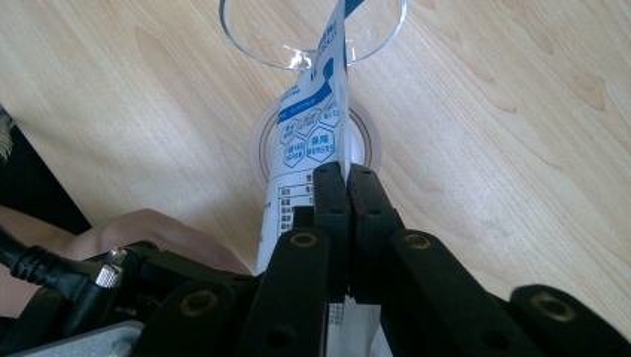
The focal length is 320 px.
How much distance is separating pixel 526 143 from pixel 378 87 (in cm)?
13.9

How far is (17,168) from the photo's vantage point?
0.30m

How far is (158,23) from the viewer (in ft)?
0.94

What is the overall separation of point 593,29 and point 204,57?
343mm

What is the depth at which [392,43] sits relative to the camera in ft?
0.93

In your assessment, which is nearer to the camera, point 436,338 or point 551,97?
point 436,338

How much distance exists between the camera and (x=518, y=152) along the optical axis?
28.3 centimetres

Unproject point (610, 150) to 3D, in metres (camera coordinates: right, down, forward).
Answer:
(0.260, -0.024, 0.282)

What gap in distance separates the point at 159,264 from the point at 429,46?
27.3 cm

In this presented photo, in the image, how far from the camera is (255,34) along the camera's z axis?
28.6cm

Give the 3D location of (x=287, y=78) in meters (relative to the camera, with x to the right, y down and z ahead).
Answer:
(-0.024, -0.088, 0.285)

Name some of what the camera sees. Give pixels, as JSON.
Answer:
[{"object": "clear glass", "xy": [253, 37]}]

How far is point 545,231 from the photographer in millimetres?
282

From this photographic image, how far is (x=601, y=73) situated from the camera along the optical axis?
0.926ft

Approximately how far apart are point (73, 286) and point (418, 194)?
250 millimetres

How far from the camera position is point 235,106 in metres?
0.28

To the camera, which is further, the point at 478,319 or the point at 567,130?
the point at 567,130
